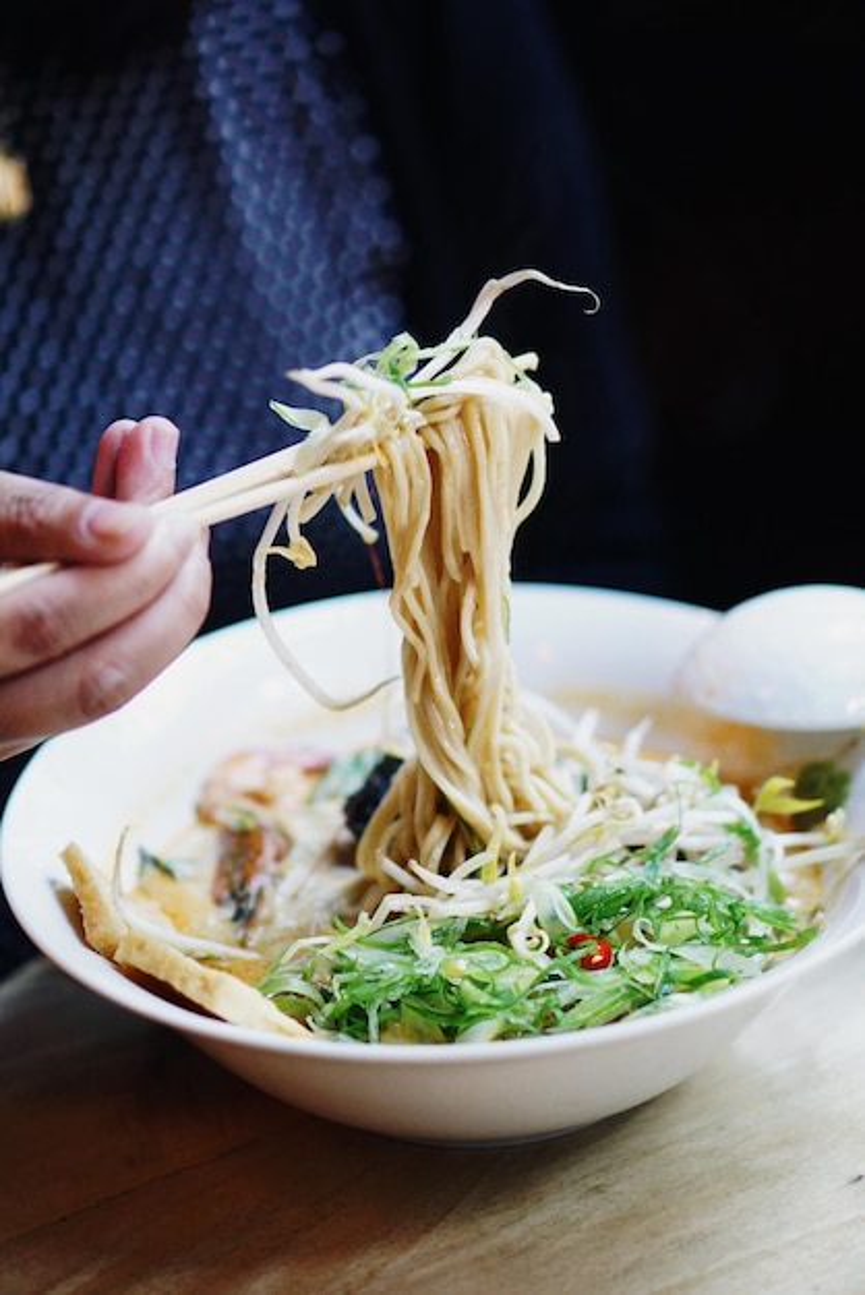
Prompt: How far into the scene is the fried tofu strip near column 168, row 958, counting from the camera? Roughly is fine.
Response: 0.48 metres

